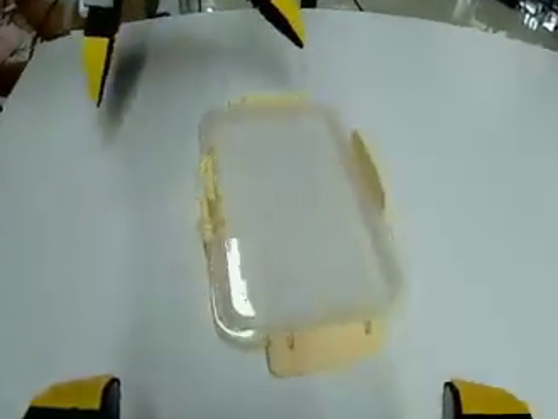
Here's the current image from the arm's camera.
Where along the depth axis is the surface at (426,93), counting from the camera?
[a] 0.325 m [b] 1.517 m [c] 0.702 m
a
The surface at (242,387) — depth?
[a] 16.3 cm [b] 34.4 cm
a
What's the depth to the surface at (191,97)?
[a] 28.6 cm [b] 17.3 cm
a
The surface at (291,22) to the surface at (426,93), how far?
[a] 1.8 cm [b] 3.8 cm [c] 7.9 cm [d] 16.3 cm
d
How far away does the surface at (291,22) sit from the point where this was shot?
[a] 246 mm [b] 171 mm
a
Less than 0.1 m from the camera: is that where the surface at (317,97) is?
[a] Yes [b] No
b
